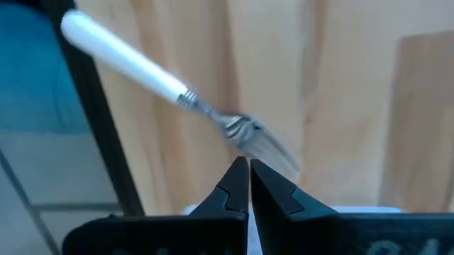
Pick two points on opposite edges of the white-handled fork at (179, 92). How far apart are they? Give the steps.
True span ≈ 17.3 cm
Opposite edges: (62, 18), (298, 168)
Span in the image = √((298 − 62)² + (168 − 18)²) = 280 px
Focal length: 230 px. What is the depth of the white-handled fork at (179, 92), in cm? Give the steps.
Distance = focal length × true span / span in the image = 230 × 17.3 / 280 = 14.2 cm
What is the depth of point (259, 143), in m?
0.153
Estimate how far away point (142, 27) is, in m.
0.137
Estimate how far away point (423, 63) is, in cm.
12.1
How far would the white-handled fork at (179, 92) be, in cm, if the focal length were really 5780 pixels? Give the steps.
Distance = focal length × true span / span in the image = 5780 × 17.3 / 280 = 357.1 cm
